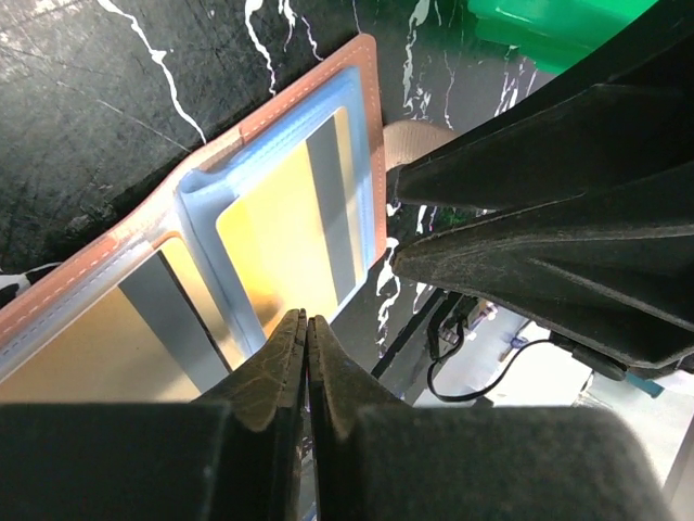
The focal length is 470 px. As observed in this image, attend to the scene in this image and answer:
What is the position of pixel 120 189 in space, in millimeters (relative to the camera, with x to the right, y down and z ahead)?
(-52, -16, 105)

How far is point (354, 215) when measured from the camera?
0.597ft

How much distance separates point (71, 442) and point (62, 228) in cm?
8.2

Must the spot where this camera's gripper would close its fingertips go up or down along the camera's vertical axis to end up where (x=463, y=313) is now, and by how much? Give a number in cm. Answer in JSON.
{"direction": "down", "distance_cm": 2.5}

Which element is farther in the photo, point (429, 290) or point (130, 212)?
point (429, 290)

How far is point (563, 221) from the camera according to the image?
0.113m

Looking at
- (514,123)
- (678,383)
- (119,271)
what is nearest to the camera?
(119,271)

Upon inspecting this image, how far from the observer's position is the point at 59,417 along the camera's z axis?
3.1cm

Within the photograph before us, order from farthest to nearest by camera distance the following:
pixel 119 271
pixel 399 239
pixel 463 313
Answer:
pixel 463 313 > pixel 399 239 > pixel 119 271

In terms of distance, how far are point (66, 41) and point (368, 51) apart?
9.5cm

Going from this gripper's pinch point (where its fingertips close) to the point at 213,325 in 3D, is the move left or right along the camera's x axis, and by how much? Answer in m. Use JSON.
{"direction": "left", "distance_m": 0.027}

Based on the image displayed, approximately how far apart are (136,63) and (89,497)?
9.1 centimetres

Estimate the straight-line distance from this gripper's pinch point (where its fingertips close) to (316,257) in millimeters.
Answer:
31

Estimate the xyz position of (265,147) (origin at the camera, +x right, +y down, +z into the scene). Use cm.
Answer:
(-2.3, -3.1, 12.9)

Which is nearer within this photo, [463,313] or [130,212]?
[130,212]

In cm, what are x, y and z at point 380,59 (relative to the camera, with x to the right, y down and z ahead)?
(1.1, -6.9, 16.2)

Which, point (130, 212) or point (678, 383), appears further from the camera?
point (678, 383)

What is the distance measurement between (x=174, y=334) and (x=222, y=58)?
73 millimetres

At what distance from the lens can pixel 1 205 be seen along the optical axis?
85 millimetres

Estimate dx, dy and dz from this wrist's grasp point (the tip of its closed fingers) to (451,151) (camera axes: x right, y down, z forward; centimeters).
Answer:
(4.6, -5.3, 0.1)

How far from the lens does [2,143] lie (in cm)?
8.1

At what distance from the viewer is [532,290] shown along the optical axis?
13.6 cm

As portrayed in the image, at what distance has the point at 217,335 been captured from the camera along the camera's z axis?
14.1 centimetres

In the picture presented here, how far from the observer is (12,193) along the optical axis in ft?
0.281

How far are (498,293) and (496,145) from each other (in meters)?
0.045

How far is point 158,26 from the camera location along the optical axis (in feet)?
0.312
